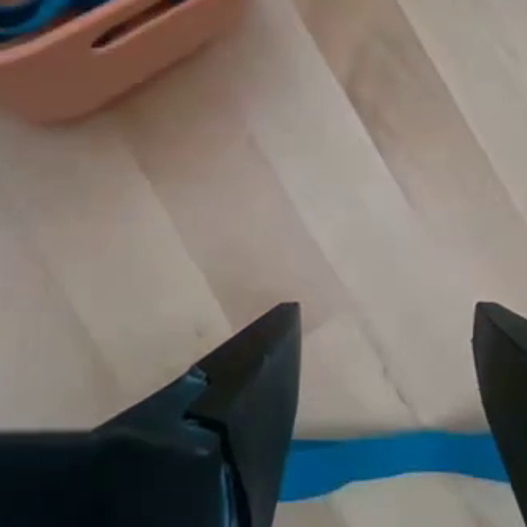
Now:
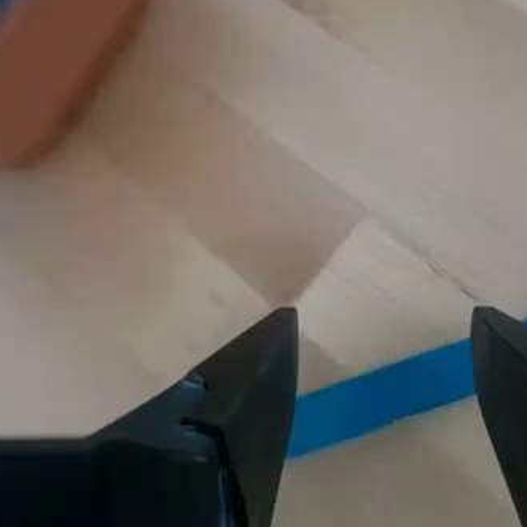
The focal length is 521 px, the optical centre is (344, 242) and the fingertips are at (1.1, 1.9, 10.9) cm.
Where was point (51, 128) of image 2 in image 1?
[97, 107]
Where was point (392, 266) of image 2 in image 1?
[352, 353]
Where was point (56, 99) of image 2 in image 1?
[123, 92]
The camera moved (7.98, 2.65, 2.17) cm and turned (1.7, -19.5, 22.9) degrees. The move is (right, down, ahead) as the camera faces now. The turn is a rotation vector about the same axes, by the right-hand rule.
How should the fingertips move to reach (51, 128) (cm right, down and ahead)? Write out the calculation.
In image 1: (97, 107)
Lens distortion: small
Corrected for the turn = (97, 107) rotated by (-1.7, 19.5, -22.9) degrees = (261, 198)
Parallax in x = 261 − 51 = 210 px
Pixels from centre = 261 − 344 = -83 px
Depth = (focal length × move right − pixels from centre × move ahead) / parallax = (521 × 7.98 − (-83) × 2.17) / 210 = (4157.58 − (-180.11)) / 210 = 4337.69 / 210 = 20.7 cm
Right of the camera ≈ -11.8 cm
Down from the camera ≈ -4.6 cm
From the fingertips = (right, down, depth) − fingertips = (-11.8, -4.6, 20.7) − (1.1, 1.9, 10.9) = (-12.9, -6.5, 9.8) cm
Is that point where the fingertips would close? no
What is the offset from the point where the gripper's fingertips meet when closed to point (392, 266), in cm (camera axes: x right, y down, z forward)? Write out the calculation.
In image 1: (352, 353)
Lens distortion: small
Corrected for the turn = (352, 353) rotated by (-1.7, 19.5, -22.9) degrees = (585, 328)
Parallax in x = 585 − 392 = 193 px
Pixels from centre = 585 − 344 = 241 px
Depth = (focal length × move right − pixels from centre × move ahead) / parallax = (521 × 7.98 − 241 × 2.17) / 193 = (4157.58 − 522.97) / 193 = 3634.61 / 193 = 18.8 cm
Right of the camera = (x − centre x) × depth / focal length = (392 − 344) × 18.8 / 521 = 1.7 cm
Down from the camera = (y − centre y) × depth / focal length = (266 − 242) × 18.8 / 521 = 0.9 cm
From the fingertips = (right, down, depth) − fingertips = (1.7, 0.9, 18.8) − (1.1, 1.9, 10.9) = (0.6, -1.0, 7.9) cm
Is that point where the fingertips would close? no
